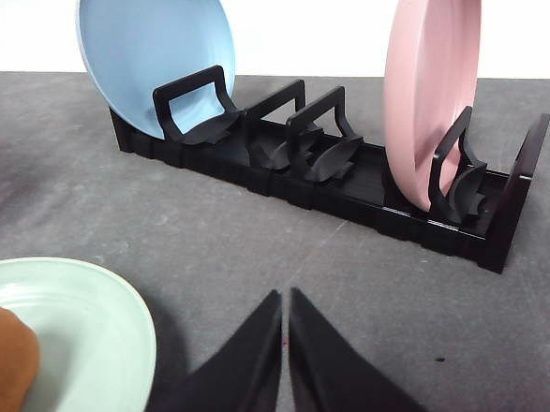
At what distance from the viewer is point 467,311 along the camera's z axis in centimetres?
27.3

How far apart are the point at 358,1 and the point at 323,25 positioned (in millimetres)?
62

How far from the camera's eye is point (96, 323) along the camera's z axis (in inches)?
10.42

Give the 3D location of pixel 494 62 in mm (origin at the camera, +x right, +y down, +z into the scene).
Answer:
(340, -223, 651)

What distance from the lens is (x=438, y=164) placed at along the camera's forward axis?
0.307m

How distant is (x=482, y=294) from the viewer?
0.285 meters

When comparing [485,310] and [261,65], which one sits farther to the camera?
[261,65]

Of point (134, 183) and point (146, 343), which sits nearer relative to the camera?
point (146, 343)

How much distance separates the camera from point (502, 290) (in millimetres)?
287

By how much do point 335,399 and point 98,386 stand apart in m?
0.202

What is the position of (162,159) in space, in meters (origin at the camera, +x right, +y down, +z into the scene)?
(-0.121, -0.050, 0.461)

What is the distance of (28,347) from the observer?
0.739 feet

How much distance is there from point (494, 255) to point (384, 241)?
0.255 feet

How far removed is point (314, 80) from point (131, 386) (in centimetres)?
56.9

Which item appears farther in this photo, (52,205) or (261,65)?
(261,65)

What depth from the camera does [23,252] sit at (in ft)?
1.114

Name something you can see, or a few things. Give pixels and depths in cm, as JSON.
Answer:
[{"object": "black dish rack", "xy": [350, 179], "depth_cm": 41.1}, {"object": "pink plate", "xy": [432, 82], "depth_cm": 36.4}, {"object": "blue plate", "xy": [155, 54], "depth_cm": 46.7}]

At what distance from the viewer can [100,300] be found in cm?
27.2
